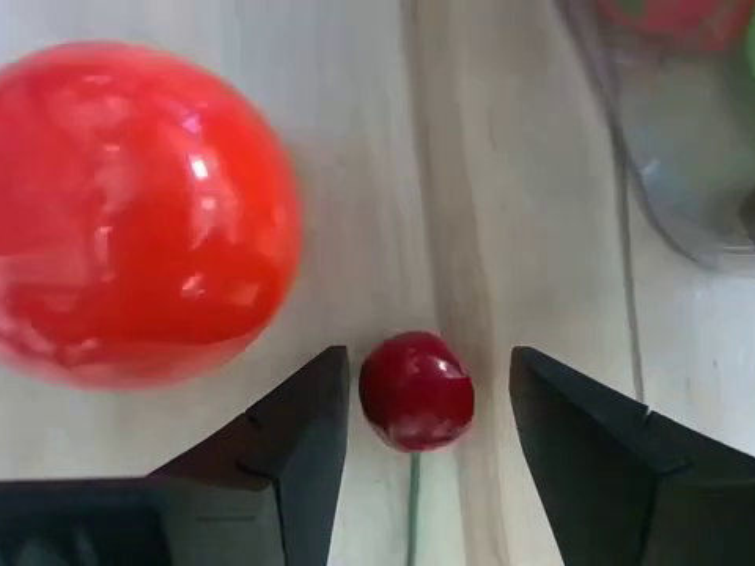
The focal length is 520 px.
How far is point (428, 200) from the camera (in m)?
0.112
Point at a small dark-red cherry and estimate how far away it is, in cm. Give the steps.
Pixel: (416, 387)
Edge pixels: (380, 344), (450, 442)
Size in the image = sqrt((450 - 380)^2 + (442 - 344)^2) = 120 px
Physical size ≈ 2.4 cm
Depth = focal length * physical size / size in the image = 520 * 2.4 / 120 = 10.4 cm
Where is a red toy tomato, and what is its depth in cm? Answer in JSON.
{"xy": [99, 213], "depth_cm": 6.3}
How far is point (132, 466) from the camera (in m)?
0.110
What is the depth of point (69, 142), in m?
0.062
